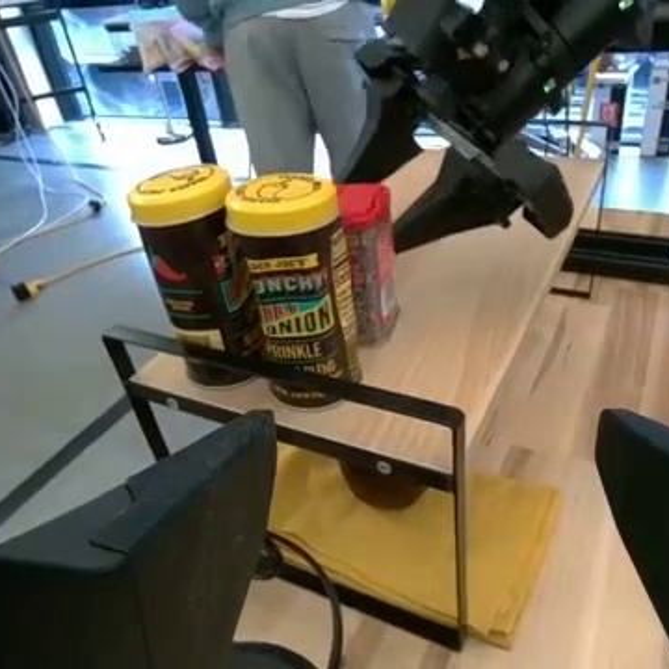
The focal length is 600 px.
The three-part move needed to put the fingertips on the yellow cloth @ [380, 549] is 6 mm to the left, 210 mm down and 231 mm forward.
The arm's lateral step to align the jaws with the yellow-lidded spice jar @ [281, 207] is 48 mm to the left.
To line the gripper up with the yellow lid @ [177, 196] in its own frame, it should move 97 mm to the left and 25 mm up.
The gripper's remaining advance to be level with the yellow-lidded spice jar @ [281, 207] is 155 mm.
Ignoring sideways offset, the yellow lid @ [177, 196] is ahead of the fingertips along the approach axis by 176 mm.
